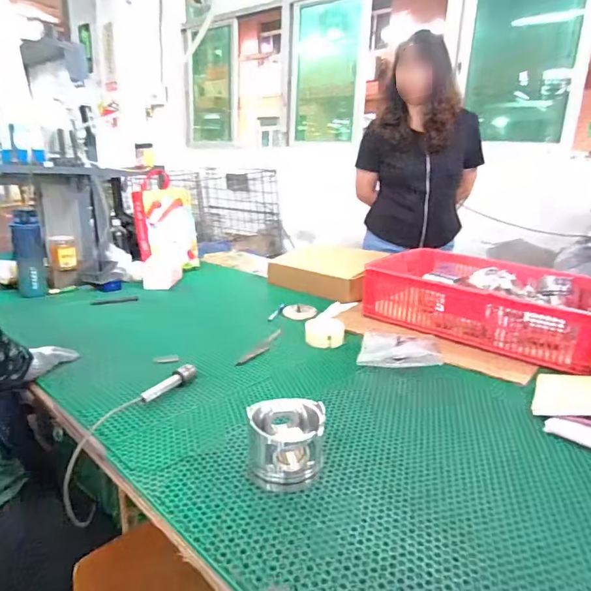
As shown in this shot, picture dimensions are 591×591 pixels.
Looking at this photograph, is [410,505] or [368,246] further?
[368,246]

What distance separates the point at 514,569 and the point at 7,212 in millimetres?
1603

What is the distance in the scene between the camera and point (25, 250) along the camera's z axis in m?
1.388

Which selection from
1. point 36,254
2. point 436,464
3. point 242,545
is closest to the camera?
point 242,545

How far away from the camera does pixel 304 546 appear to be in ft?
1.836

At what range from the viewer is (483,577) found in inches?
20.63

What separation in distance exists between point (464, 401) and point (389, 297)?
441 mm

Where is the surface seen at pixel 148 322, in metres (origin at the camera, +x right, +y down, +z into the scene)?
(-0.427, 0.079, 1.328)

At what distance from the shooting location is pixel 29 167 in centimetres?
139.3

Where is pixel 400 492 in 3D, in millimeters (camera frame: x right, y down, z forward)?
(149, 282, 653)

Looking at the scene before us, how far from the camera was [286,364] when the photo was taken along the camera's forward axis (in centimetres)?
101.7

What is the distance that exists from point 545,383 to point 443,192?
0.877 m

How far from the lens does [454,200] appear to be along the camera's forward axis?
5.718 ft

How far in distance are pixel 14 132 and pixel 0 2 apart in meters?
0.380

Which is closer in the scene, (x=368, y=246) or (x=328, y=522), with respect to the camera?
(x=328, y=522)

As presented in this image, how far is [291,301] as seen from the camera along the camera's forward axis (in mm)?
1546

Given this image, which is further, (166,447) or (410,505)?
(166,447)

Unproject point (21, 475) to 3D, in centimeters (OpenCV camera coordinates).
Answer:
(-52.6, 34.4, 87.8)

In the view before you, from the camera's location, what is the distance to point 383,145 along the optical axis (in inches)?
66.32

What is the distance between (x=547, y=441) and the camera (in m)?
0.773

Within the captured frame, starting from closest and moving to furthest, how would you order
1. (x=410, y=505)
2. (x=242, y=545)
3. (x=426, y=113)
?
1. (x=242, y=545)
2. (x=410, y=505)
3. (x=426, y=113)

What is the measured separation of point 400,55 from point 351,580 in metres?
1.553

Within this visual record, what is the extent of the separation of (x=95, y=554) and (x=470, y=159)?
163.8 centimetres
